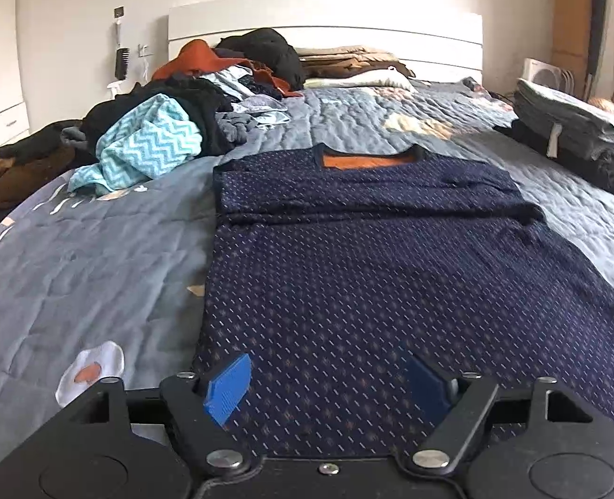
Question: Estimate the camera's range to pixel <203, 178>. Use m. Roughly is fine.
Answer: ~0.54 m.

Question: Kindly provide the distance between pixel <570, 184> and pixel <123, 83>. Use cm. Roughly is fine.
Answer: ~206 cm.

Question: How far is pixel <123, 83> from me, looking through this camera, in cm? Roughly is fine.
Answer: ~163 cm.

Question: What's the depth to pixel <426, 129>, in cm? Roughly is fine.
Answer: ~87 cm.

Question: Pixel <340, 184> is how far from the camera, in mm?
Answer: ~456 mm.

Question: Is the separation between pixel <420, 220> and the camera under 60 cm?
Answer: Yes.

